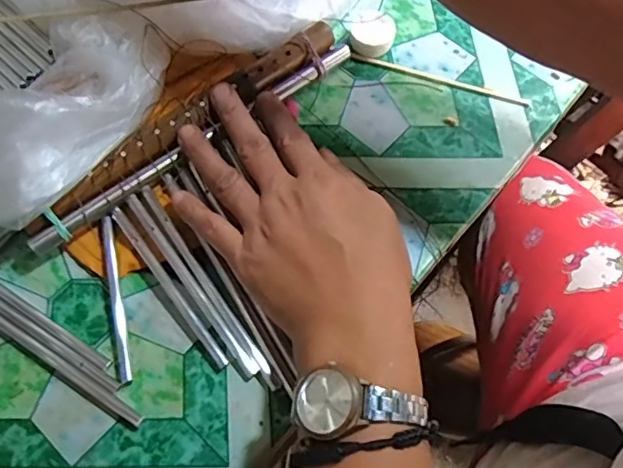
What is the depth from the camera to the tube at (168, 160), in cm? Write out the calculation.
Edge pixels: (31, 251), (348, 48)
Actual size parallel to the image plane: about 23.4 cm
Size in the image = sqrt((348 - 31)^2 + (251 - 48)^2) = 376 px
Focal length: about 530 px
Depth = focal length * actual size / size in the image = 530 * 23.4 / 376 = 33.0 cm
